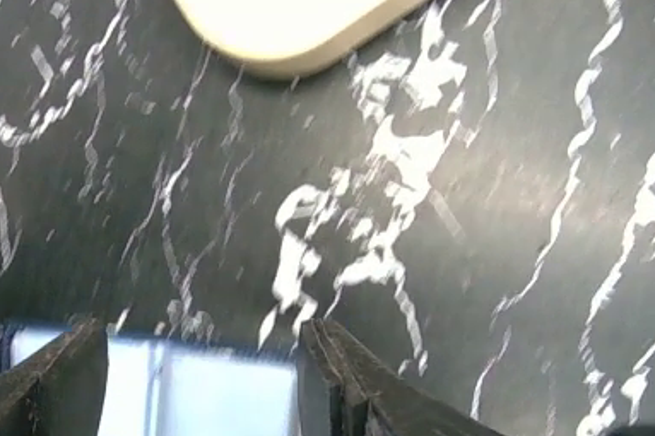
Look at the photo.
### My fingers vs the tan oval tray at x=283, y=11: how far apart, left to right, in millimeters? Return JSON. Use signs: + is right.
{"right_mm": 31}

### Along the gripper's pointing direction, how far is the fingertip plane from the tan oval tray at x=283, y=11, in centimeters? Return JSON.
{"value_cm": 17.9}

